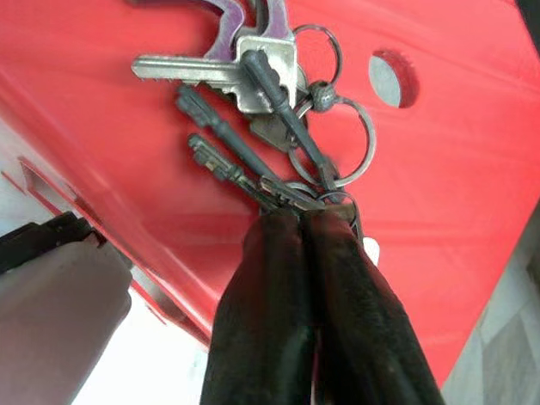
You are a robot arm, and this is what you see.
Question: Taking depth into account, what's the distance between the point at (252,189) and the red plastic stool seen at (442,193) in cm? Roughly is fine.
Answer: 10

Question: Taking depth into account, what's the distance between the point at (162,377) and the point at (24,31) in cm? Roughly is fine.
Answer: 55

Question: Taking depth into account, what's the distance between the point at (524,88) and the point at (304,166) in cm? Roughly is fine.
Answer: 16

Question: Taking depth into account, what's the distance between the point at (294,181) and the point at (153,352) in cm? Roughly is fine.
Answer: 50

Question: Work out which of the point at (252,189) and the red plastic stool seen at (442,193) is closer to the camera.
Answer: point at (252,189)

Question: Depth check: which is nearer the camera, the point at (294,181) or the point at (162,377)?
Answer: point at (294,181)

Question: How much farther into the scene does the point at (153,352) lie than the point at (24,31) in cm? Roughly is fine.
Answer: 44

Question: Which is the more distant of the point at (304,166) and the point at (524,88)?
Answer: point at (524,88)

